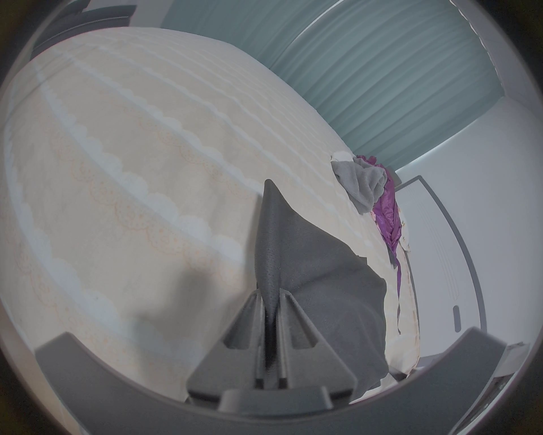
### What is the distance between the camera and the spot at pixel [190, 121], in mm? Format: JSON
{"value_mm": 136}

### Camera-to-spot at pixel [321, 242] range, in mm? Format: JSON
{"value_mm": 161}

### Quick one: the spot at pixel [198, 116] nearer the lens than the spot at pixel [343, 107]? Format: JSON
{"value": true}

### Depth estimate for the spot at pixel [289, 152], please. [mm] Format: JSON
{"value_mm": 247}

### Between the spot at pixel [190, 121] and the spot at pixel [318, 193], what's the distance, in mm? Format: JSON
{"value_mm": 218}

